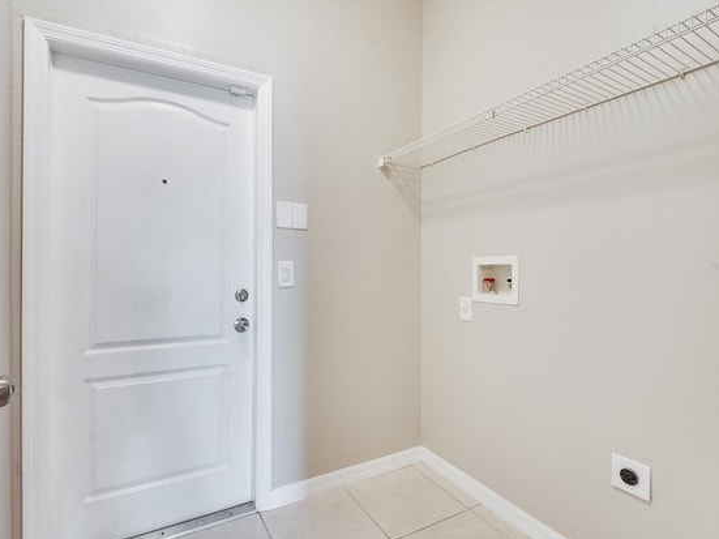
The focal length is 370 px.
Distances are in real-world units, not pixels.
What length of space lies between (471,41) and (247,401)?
6.81 feet

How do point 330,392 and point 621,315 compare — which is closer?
point 621,315

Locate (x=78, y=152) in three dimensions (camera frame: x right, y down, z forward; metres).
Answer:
(-1.09, -0.46, 1.38)

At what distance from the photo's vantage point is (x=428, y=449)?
2.14 metres

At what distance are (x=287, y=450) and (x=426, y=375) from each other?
86cm

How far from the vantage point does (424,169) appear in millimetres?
2156

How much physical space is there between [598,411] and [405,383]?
3.19ft

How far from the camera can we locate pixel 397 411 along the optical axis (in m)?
2.12

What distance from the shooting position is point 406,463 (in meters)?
2.12

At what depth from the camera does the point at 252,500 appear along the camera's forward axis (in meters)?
1.75

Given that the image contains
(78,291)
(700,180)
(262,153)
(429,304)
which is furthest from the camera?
(429,304)

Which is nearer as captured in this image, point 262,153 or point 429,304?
point 262,153

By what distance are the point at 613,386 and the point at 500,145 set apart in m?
1.07

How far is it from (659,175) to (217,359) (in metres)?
1.81

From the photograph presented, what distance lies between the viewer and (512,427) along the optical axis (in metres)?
1.68

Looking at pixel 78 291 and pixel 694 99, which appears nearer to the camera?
pixel 694 99

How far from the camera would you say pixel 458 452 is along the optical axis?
1.95m

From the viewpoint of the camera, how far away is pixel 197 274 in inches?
63.4

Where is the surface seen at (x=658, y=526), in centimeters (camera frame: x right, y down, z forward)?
(95, 82, 125)

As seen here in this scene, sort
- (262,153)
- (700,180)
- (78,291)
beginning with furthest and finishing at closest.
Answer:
(262,153)
(78,291)
(700,180)

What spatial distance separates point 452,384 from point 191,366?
1.30m

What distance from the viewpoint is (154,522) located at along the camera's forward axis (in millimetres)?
1540

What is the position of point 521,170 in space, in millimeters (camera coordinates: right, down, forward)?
(692, -427, 1636)
